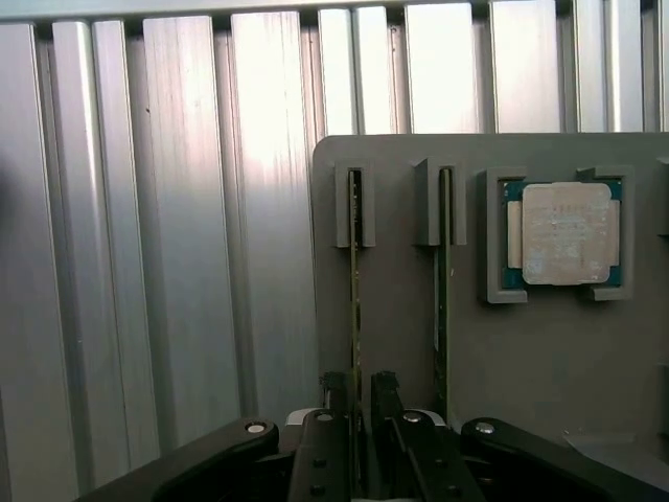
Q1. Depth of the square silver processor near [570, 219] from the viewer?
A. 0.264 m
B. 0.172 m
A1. B.

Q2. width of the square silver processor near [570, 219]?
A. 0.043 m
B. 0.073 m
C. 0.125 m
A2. A.

